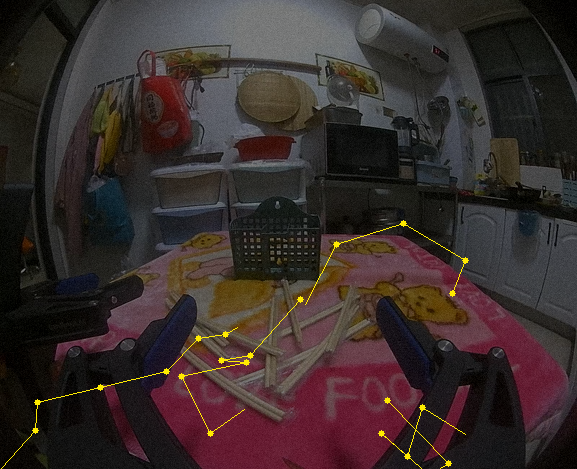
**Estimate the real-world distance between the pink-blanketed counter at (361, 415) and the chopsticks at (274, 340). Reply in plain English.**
approx 13.9 centimetres

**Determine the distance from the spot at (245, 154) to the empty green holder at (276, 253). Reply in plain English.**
Estimated: 71.2 centimetres.

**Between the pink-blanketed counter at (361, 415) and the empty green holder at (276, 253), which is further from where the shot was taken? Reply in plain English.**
The empty green holder, by depth.

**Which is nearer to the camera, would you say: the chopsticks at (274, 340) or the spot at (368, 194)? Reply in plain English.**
Looks like the chopsticks at (274, 340).

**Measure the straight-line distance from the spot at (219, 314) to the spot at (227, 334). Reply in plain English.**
6.9 centimetres

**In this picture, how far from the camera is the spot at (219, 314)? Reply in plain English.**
Roughly 31.0 centimetres.

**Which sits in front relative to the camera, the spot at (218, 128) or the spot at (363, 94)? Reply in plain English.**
It's the spot at (218, 128).

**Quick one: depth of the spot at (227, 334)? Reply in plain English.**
About 24.7 centimetres from the camera.

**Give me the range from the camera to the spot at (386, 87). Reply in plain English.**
Looks like 138.1 centimetres.

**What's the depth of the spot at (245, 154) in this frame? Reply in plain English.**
Its depth is about 97.8 centimetres.

